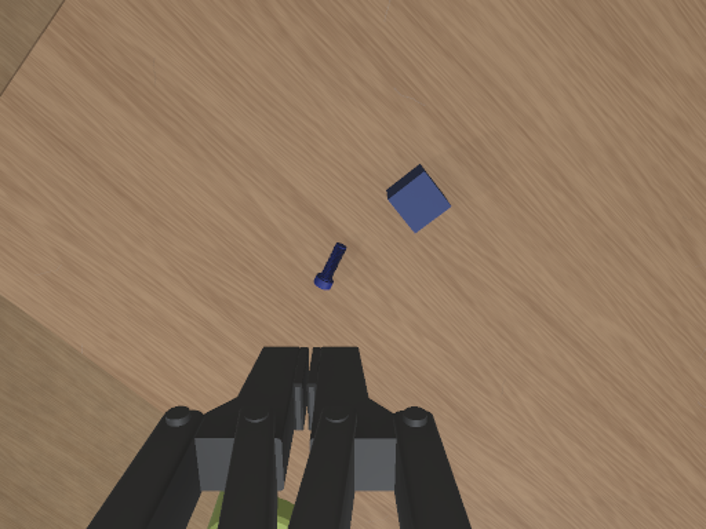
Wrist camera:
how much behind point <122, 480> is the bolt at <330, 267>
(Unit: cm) With point <122, 480> set to zero depth, the bolt at <330, 267> sits at 24.8 cm.
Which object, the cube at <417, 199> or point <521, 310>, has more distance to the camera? Comparing how far the cube at <417, 199> and point <521, 310> are from the camera, the farther is point <521, 310>.
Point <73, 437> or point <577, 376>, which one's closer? Measured from the camera, the closer of point <577, 376> and point <73, 437> is point <577, 376>.
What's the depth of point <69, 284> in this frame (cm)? Point <69, 284> is at a depth of 35.2 cm.
